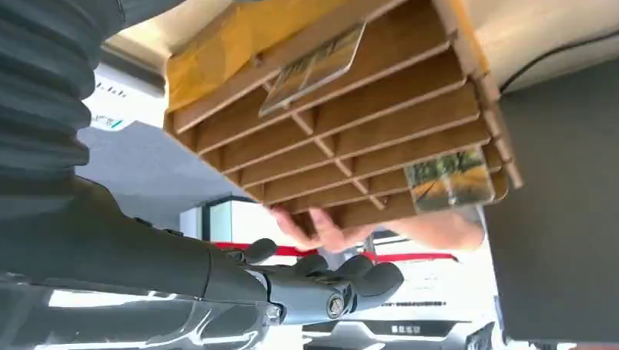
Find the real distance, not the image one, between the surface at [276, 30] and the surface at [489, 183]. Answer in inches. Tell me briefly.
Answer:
Best guess: 6.5 inches.
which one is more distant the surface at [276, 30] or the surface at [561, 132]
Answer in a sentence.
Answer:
I'd go with the surface at [561, 132].
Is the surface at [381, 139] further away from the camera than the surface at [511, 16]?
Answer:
no
